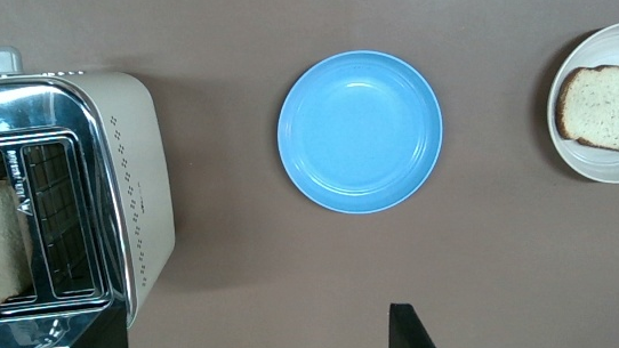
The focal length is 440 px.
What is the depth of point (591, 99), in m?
0.538
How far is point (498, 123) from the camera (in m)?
0.559
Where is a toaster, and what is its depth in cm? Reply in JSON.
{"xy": [73, 136], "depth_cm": 36.3}
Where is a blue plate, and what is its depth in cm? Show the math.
Pixel: (360, 124)
Edge pixels: (301, 190), (418, 73)
Apparent span = √((418 − 301)² + (190 − 73)²) = 165 px
Real span ≈ 19.9 cm
Distance = focal length × real span ÷ apparent span = 440 × 19.9 ÷ 165 = 53.1 cm
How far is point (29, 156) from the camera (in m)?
0.372
